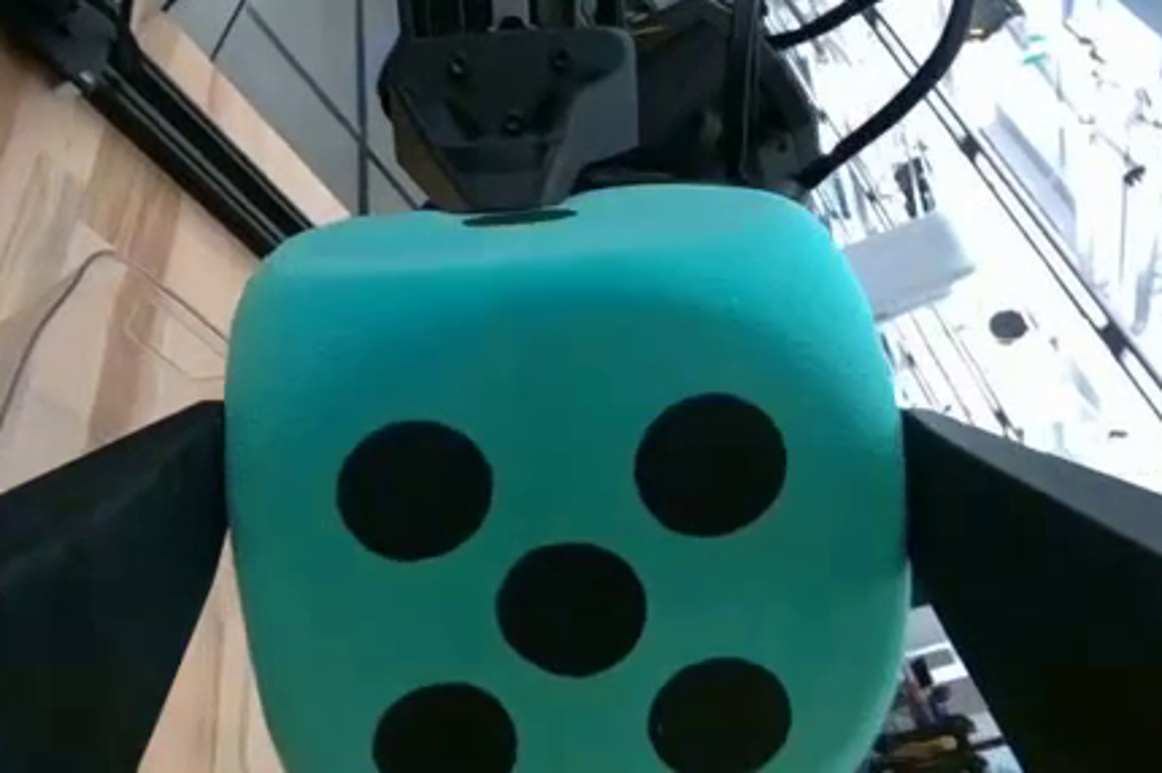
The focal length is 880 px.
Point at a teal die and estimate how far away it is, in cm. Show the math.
Pixel: (566, 460)
Endpoints: (228, 479), (901, 479)
Span in the image = 901 - 228 = 673 px
Actual span ~ 7.4 cm
Depth = focal length * actual span / span in the image = 880 * 7.4 / 673 = 9.7 cm
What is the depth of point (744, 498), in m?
0.096
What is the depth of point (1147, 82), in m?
3.730
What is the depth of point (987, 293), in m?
4.272
